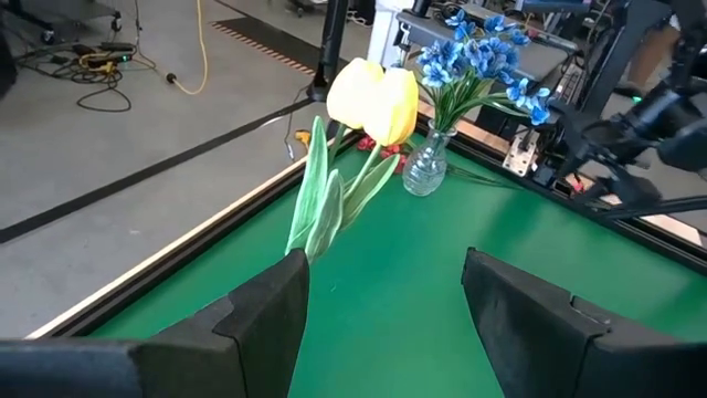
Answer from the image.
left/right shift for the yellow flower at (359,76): Left: 0.9 centimeters
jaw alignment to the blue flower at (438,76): Right: 8.8 centimeters; up: 5.1 centimeters
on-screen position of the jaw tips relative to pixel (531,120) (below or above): Below
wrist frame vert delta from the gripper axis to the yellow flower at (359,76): Up: 5.3 centimeters
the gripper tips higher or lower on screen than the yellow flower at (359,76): Lower
